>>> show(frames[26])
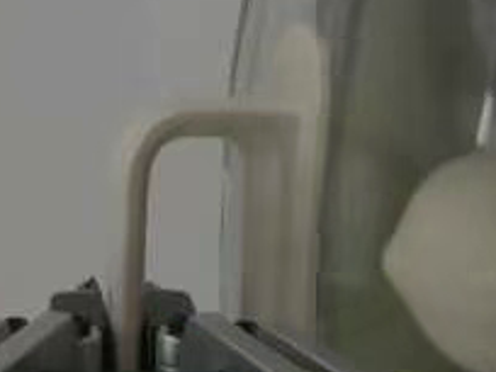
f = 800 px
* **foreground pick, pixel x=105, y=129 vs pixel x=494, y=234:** pixel x=494, y=234
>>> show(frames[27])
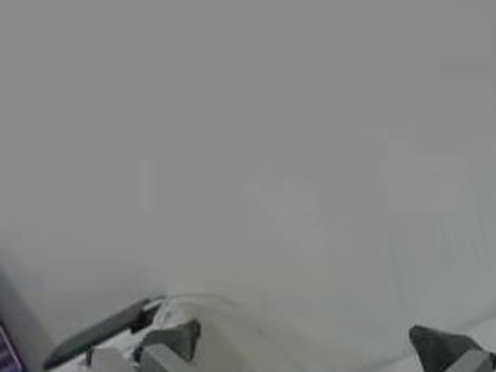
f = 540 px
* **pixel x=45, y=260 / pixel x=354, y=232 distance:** 43.4cm
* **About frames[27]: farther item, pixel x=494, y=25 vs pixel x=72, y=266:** pixel x=72, y=266
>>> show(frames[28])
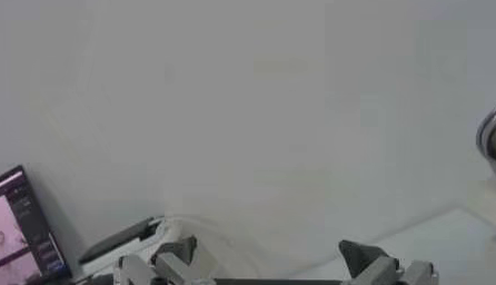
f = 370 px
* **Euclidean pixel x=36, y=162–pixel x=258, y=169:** 45.6cm
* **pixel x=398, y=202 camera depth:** 66.9cm
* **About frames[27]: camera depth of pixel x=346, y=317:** 70.7cm
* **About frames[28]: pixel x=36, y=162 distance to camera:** 74.8cm
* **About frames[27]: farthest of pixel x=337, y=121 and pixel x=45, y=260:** pixel x=45, y=260
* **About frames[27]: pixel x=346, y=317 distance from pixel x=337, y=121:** 26.1cm
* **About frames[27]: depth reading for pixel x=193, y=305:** 74.2cm
